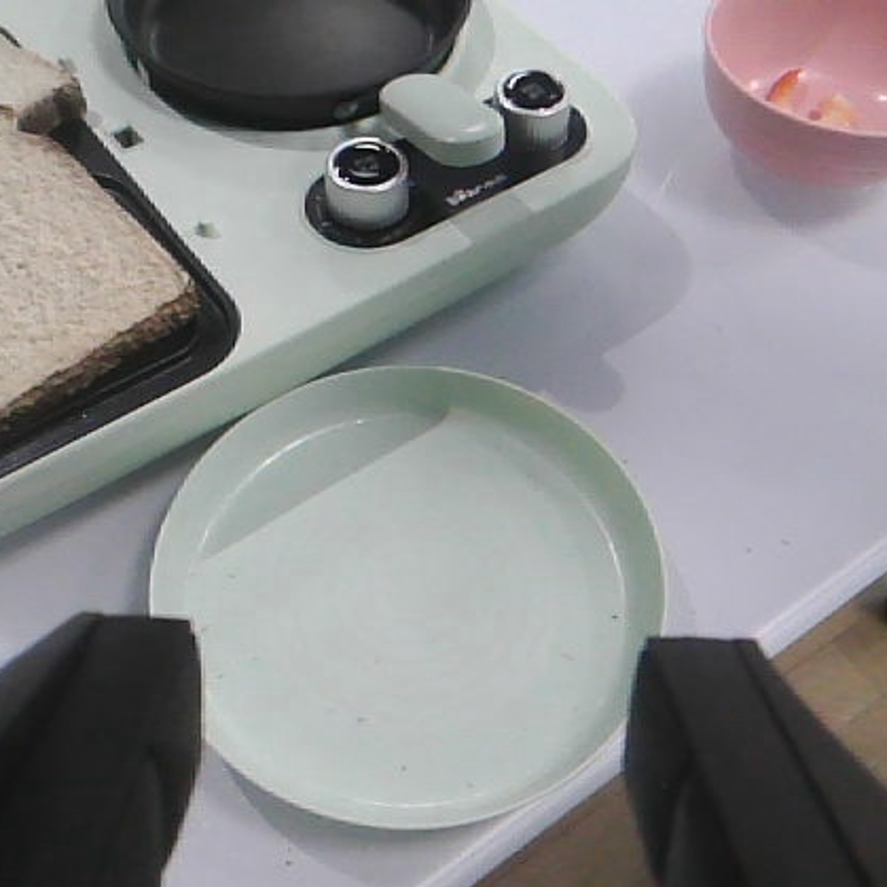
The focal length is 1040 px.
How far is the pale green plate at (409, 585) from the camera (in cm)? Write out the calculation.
Actual span: about 18.0 cm
Opposite edges: (323, 379), (505, 812)
Span in the image = sqrt((505 - 323)^2 + (812 - 379)^2) = 470 px
Depth = focal length * actual span / span in the image = 1040 * 18.0 / 470 = 39.8 cm
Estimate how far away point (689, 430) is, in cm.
43.7
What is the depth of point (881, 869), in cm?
7.6
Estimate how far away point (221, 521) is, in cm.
39.7
